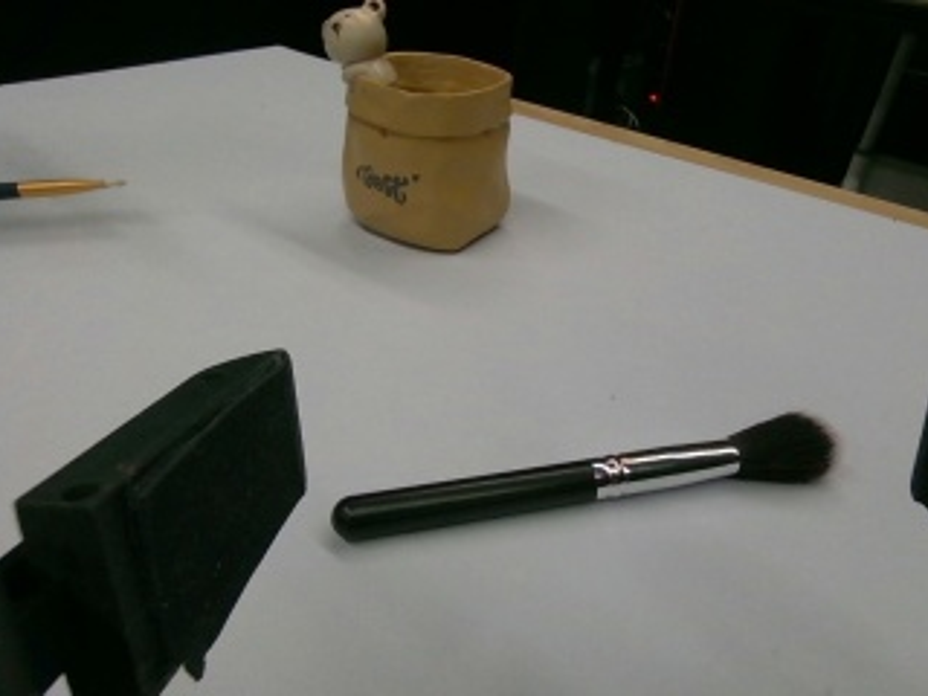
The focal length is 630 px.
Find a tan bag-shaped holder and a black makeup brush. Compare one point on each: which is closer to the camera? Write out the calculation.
Tan bag-shaped holder: at (424, 149), depth ≈ 28.1 cm
Black makeup brush: at (517, 488), depth ≈ 17.9 cm
Comparison: 17.9 < 28.1
Closer: black makeup brush
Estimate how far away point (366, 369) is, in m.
0.235
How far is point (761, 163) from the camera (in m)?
1.706
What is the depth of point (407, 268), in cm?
29.8
